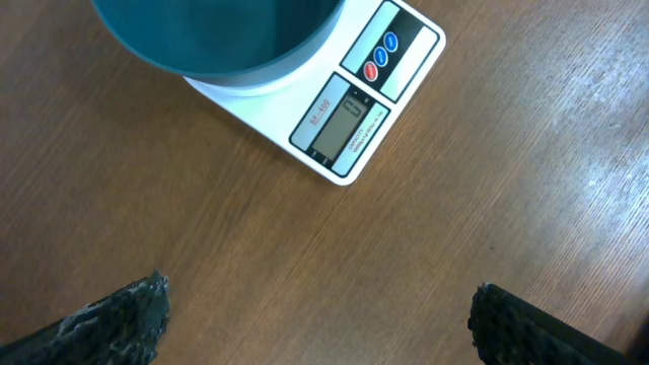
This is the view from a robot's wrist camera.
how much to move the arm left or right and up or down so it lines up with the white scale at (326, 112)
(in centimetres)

right 0.1 centimeters and up 0.7 centimeters

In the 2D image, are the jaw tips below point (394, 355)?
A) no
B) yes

A

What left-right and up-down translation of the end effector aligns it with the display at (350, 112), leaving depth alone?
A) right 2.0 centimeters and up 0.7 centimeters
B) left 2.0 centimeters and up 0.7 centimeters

A

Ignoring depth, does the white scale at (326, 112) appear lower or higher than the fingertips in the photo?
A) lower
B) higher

B

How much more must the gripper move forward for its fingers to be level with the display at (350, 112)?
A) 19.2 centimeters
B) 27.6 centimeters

A

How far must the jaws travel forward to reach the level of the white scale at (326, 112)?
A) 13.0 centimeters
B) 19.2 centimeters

B

